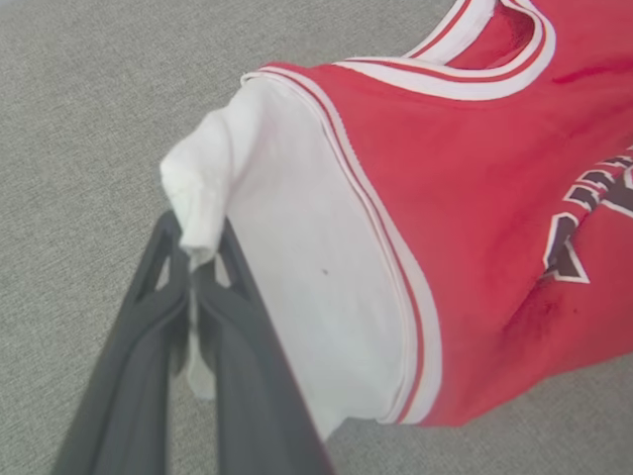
Input: Please report the distance between the lens and point (532, 122). (in cm) Digits only.
Output: 26.7
Input: How far off is point (129, 396) from whoever took this picture? (in cm) Digits only.
Output: 6.3
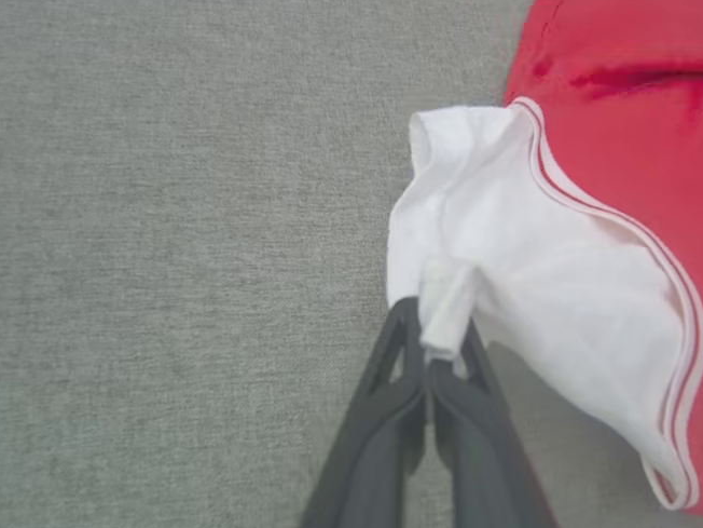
Input: Please report the distance between the lens and point (176, 474). (in cm) Digits only.
Output: 16.4
Input: How far off is the grey-green fabric-covered counter at (35, 280) from whoever took this picture? (in cm) Digits only.
Output: 18.6
